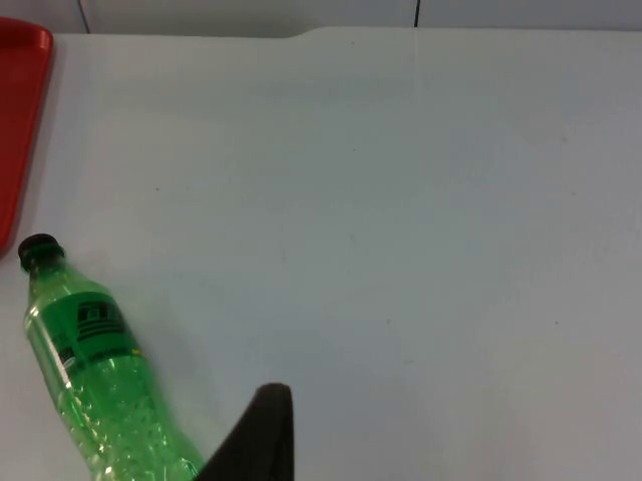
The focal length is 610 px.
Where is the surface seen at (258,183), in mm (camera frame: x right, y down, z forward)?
(-57, -69, 564)

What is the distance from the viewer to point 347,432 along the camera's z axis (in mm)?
408

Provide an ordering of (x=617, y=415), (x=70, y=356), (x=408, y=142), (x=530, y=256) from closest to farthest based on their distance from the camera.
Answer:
(x=70, y=356)
(x=617, y=415)
(x=530, y=256)
(x=408, y=142)

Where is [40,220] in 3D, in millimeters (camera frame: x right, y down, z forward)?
(-242, -32, 535)

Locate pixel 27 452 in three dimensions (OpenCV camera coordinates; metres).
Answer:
(-0.190, 0.127, 0.401)

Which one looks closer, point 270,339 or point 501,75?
point 270,339

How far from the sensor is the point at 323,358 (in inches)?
17.49

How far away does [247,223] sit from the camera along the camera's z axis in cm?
53.2

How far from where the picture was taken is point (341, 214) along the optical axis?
21.18 inches

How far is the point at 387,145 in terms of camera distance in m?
0.60

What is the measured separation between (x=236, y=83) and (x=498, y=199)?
1.016ft

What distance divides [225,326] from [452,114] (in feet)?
1.09

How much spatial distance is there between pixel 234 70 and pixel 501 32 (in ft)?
1.05

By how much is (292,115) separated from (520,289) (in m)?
0.29

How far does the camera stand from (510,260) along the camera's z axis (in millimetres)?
503

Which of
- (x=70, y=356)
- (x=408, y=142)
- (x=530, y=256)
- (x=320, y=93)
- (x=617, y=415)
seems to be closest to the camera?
(x=70, y=356)

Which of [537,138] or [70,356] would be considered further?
[537,138]

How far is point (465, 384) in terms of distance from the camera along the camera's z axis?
0.43m

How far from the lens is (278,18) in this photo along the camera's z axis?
2.440 ft

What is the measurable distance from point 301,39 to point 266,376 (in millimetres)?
449

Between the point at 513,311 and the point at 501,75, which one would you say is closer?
the point at 513,311

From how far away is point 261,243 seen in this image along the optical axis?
517mm

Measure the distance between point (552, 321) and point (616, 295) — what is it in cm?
6.0
